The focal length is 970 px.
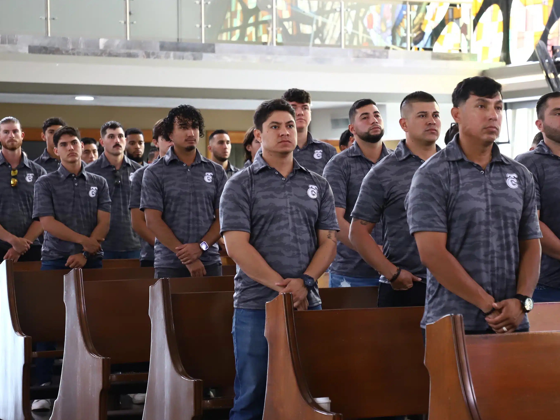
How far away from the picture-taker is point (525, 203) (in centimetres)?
308

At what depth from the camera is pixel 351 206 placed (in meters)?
4.45

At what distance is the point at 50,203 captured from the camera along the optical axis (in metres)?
5.72

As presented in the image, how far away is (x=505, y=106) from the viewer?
527 inches

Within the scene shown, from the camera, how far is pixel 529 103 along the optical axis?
13.1m

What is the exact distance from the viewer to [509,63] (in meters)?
13.9

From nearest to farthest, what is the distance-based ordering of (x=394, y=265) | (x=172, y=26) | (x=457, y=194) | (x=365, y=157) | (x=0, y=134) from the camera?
1. (x=457, y=194)
2. (x=394, y=265)
3. (x=365, y=157)
4. (x=0, y=134)
5. (x=172, y=26)

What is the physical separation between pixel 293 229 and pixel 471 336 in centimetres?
119

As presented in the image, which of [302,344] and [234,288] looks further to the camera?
[234,288]

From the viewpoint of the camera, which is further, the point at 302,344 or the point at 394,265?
the point at 394,265

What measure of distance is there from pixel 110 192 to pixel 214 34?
597cm

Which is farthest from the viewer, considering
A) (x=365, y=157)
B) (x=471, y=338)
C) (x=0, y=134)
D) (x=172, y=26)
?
(x=172, y=26)

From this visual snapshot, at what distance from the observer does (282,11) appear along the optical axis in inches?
485

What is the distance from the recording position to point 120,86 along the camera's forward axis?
468 inches

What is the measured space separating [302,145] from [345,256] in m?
0.81

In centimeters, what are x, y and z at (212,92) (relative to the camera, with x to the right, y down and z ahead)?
(-87, -152, 1257)

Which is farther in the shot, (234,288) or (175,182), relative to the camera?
(175,182)

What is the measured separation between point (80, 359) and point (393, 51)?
9282 mm

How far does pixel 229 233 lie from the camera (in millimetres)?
3497

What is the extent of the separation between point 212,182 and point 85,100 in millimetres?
9340

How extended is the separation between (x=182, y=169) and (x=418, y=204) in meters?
2.14

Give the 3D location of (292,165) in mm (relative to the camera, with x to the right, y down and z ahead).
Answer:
(47, -167, 3635)

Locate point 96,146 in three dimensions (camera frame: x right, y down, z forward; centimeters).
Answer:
(-147, -51, 785)
